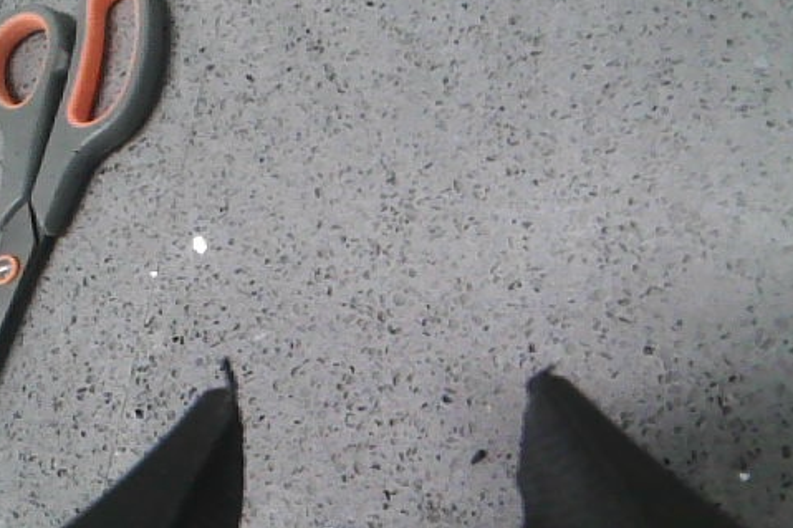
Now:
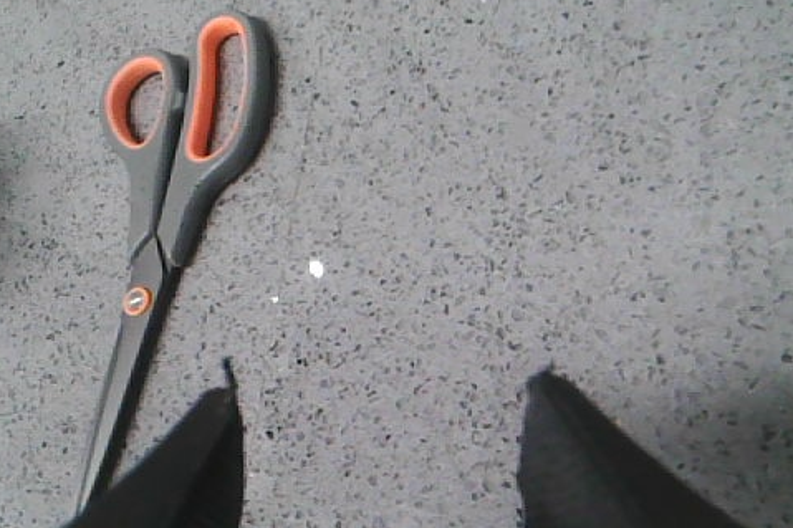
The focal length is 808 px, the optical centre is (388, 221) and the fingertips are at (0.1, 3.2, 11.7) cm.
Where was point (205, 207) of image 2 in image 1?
[84, 175]
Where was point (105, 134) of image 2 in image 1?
out of view
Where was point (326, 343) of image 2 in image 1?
[205, 321]
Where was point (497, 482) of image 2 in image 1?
[367, 464]
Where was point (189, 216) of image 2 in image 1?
[67, 183]
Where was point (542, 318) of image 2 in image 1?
[422, 303]
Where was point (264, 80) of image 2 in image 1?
[155, 46]
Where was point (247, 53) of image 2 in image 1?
[139, 18]
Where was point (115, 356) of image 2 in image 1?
out of view
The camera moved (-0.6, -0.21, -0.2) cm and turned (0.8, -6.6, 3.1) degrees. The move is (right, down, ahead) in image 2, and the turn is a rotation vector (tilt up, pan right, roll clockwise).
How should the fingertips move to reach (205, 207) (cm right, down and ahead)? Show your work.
Match in image 1: (84, 175)
Lens distortion: small, but the shift is too small to rely on once the turn is undone
Estimated depth ≈ 30.2 cm
Right of the camera = (x - centre x) * depth / focal length = (205 - 388) * 30.2 / 808 = -6.8 cm
Down from the camera = (y - centre y) * depth / focal length = (207 - 221) * 30.2 / 808 = -0.5 cm
From the fingertips = (right, down, depth) - fingertips = (-6.8, -0.5, 30.2) - (0.1, 3.2, 11.7) = (-6.9, -3.7, 18.5) cm
Would the fingertips close on that exact spot? no
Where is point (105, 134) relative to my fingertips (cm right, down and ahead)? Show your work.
Match in image 1: out of view, so can't triangulate
Estimated depth ≈ 33.2 cm
Right of the camera = (x - centre x) * depth / focal length = (105 - 388) * 33.2 / 808 = -11.6 cm
Down from the camera = (y - centre y) * depth / focal length = (134 - 221) * 33.2 / 808 = -3.6 cm
From the fingertips = (right, down, depth) - fingertips = (-11.6, -3.6, 33.2) - (0.1, 3.2, 11.7) = (-11.7, -6.8, 21.5) cm
Would the fingertips close on that exact spot? no
